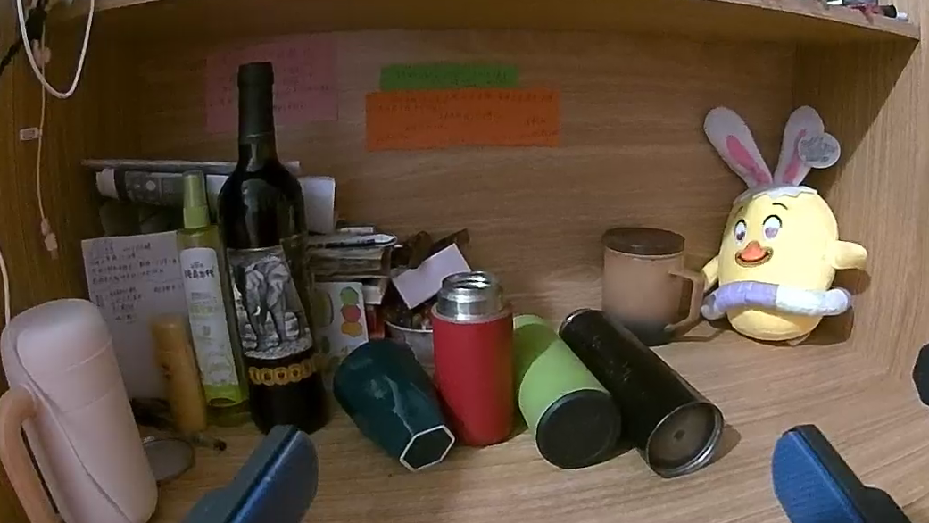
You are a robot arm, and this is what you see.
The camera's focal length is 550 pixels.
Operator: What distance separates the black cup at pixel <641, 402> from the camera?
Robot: Roughly 38.4 centimeters.
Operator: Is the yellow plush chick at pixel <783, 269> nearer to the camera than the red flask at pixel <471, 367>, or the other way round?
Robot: The red flask.
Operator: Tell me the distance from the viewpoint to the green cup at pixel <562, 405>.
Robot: Roughly 36.9 centimeters.
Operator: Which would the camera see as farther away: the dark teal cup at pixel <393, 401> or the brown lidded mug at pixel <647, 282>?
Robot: The brown lidded mug.
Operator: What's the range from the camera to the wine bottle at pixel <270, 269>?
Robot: Roughly 36.4 centimeters.
